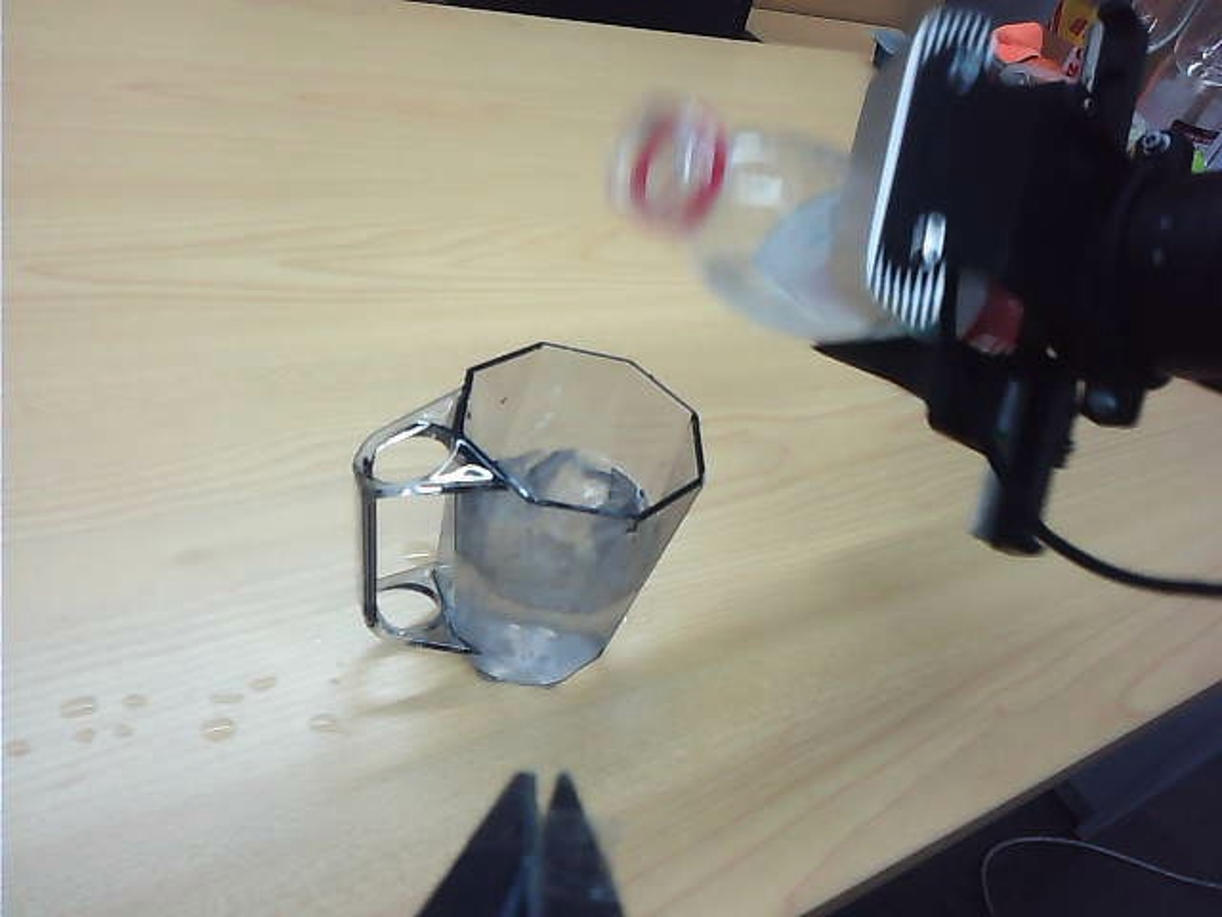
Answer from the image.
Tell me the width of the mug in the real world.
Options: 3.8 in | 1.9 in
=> 3.8 in
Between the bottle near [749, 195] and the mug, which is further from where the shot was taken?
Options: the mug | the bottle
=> the mug
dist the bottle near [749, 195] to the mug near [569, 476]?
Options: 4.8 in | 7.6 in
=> 4.8 in
